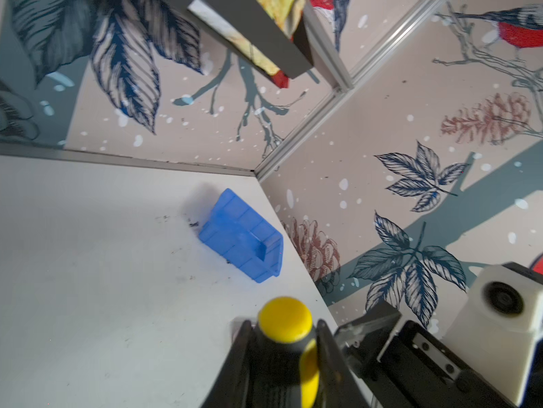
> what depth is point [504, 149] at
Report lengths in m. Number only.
0.506
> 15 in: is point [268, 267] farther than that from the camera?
Yep
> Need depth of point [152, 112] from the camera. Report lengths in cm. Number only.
46.5
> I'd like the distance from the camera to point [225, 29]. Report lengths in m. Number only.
0.238
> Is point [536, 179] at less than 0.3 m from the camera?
Nope
